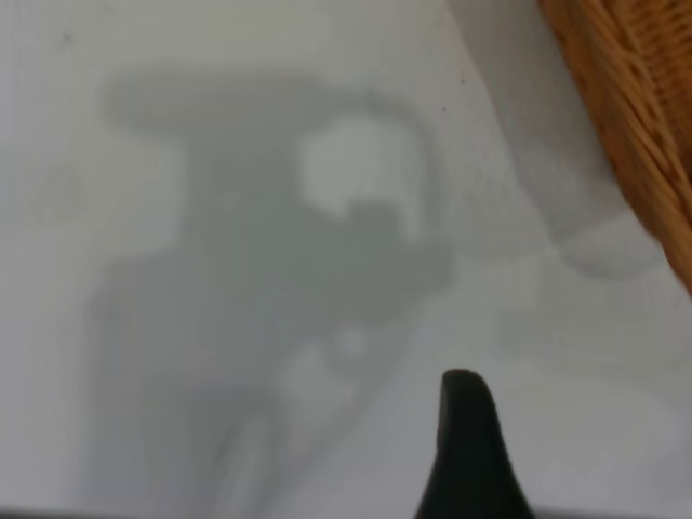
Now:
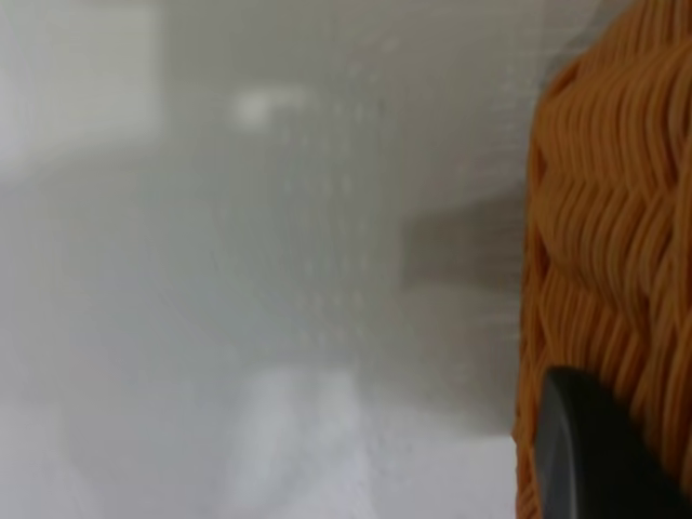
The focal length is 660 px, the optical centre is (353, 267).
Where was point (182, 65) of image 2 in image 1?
out of view
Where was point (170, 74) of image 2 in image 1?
out of view
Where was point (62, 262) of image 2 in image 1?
out of view
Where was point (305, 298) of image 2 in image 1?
out of view
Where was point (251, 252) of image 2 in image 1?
out of view
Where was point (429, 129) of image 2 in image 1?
out of view
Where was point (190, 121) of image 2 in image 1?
out of view
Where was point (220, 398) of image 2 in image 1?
out of view
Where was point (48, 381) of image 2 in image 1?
out of view
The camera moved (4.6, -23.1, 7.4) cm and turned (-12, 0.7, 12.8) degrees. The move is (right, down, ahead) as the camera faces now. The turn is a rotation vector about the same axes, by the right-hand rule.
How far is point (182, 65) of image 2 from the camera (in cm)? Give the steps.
In image 1: out of view, so can't triangulate
Depth ≈ 16.1 cm
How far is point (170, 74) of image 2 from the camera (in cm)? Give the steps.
In image 1: out of view, so can't triangulate
Depth ≈ 16.1 cm
